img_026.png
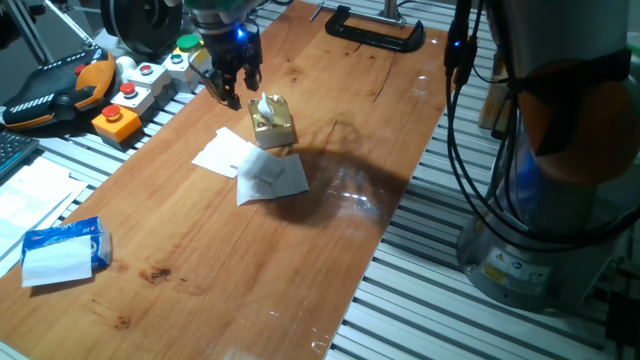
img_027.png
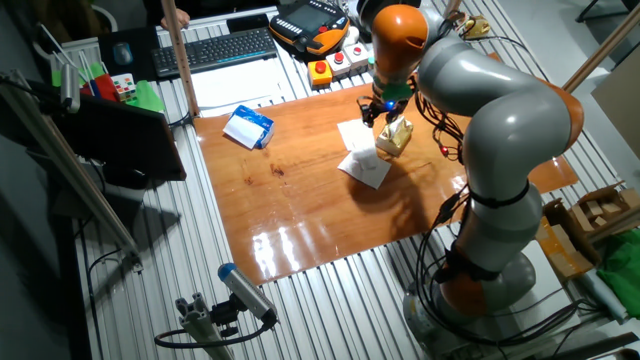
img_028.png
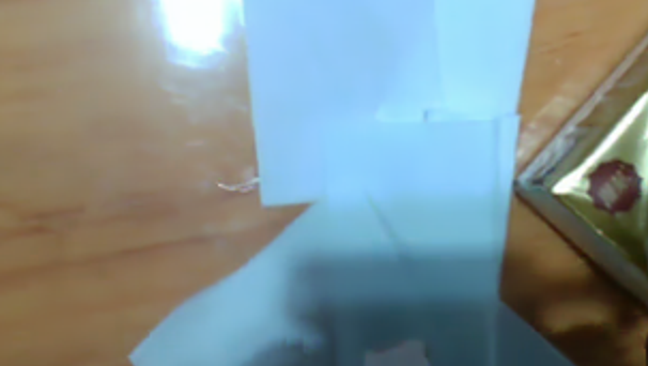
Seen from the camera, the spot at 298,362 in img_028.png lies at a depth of three hundred ninety-five millimetres.
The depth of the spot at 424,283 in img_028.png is three hundred ninety-four millimetres.
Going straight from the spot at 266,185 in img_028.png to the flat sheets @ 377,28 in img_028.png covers seventy-seven millimetres.
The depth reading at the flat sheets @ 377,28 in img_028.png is three hundred eighty-seven millimetres.
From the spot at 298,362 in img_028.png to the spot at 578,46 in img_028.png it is one hundred seventy-two millimetres.
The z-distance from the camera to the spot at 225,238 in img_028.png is three hundred ninety-one millimetres.
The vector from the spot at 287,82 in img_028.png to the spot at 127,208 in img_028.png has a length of eighty-one millimetres.
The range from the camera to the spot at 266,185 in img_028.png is three hundred ninety millimetres.
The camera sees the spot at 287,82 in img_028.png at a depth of three hundred eighty-seven millimetres.
